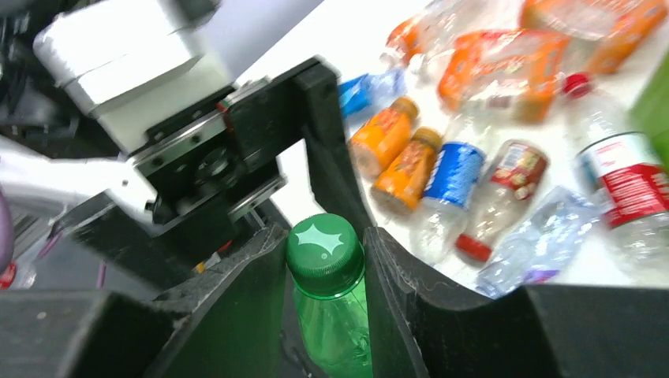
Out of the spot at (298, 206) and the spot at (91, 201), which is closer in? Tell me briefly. The closer one is the spot at (91, 201).
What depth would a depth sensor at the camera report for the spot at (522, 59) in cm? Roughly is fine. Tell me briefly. Approximately 43 cm.
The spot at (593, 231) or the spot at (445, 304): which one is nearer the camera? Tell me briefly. The spot at (445, 304), it seems.
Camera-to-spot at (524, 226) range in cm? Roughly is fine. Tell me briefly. That's 39 cm.
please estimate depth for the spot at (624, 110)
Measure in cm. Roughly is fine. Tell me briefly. 38 cm.
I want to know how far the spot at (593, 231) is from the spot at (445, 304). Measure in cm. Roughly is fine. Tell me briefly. Around 42 cm.
